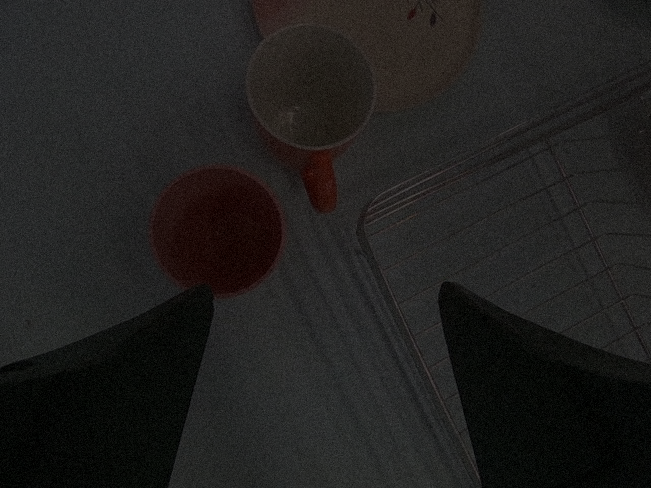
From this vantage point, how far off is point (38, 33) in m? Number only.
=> 0.319
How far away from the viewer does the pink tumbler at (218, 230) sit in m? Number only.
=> 0.329
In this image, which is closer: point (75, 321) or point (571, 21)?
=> point (75, 321)
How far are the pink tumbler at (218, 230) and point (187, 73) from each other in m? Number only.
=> 0.136
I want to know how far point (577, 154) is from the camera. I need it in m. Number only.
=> 0.381
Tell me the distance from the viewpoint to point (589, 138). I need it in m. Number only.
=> 0.382
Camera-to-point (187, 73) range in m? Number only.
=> 0.334
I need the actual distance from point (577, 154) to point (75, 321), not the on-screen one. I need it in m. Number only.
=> 0.470
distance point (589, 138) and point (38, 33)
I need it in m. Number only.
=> 0.497
